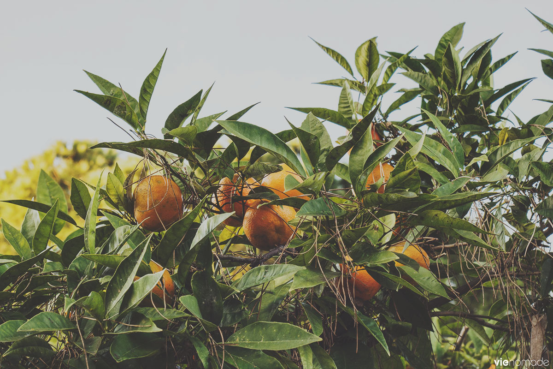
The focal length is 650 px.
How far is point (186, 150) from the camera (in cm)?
92.5
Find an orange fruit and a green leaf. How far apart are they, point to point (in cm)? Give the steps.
Orange fruit: at (157, 202), depth ≈ 95.0 cm
Green leaf: at (271, 337), depth ≈ 81.2 cm
Difference in the image plane ≈ 23.2 cm
Depth difference = 95.0 - 81.2 = 13.8 cm
Distance = √(difference in the image plane² + depth difference²) = √(23.2² + 13.8²) = 27.0 cm
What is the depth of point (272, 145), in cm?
86.9
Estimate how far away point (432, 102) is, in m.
1.291
